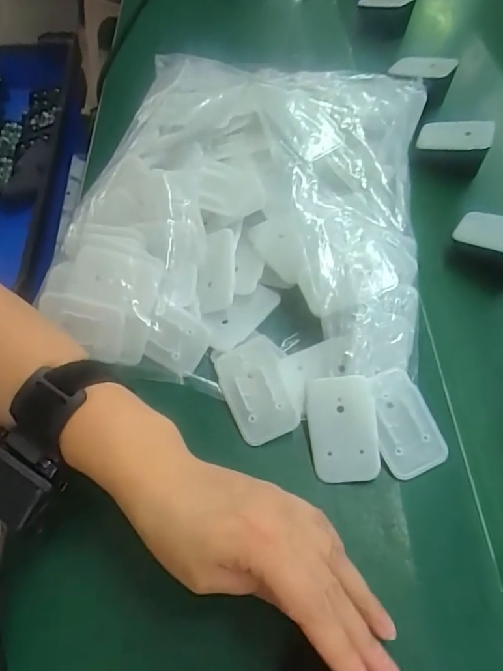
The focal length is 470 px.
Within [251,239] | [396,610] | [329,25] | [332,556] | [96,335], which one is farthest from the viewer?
[329,25]

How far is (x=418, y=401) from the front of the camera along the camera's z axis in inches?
12.65

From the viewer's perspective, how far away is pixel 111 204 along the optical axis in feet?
1.196

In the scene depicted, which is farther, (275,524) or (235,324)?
(235,324)

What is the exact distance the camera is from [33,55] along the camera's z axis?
0.719m

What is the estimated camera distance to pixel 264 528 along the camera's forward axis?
22.4cm

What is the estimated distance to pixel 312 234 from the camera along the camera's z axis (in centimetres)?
33.7

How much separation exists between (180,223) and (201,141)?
8.9 cm

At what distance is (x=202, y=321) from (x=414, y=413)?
0.534 ft

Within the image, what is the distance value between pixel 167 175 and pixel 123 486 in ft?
0.741

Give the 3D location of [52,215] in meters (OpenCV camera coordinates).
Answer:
(-0.282, -0.171, 0.667)

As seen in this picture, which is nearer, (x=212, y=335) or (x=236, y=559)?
(x=236, y=559)

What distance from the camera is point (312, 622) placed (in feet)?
0.705

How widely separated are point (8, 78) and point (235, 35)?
36.4 centimetres

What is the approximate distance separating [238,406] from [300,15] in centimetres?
60.7

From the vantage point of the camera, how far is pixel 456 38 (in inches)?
48.21

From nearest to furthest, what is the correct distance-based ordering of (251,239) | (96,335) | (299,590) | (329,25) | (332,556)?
(299,590) → (332,556) → (96,335) → (251,239) → (329,25)

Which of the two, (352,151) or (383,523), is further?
(352,151)

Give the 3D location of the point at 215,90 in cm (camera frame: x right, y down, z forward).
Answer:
(-3.1, -20.8, 40.0)

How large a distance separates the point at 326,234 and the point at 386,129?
0.140 m

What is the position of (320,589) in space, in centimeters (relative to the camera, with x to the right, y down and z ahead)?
(3.3, 12.1, 22.3)

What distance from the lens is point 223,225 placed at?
0.373m

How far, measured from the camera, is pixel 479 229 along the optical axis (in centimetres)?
38.7
